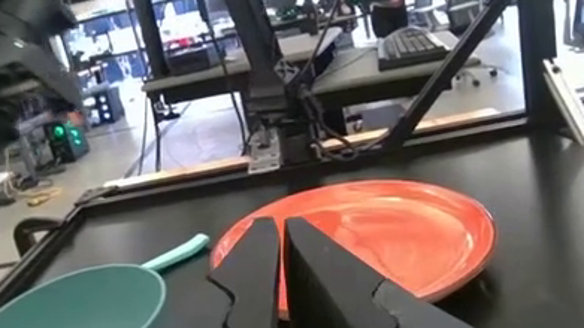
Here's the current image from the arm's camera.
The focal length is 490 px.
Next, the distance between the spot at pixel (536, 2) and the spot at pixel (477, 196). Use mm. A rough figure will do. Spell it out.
Three hundred eleven millimetres
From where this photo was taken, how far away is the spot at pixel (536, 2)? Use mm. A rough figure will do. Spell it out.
Seven hundred one millimetres
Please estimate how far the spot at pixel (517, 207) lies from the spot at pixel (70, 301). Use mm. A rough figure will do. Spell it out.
Four hundred fifty-eight millimetres
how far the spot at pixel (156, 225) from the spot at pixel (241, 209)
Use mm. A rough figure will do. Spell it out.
One hundred twenty-five millimetres
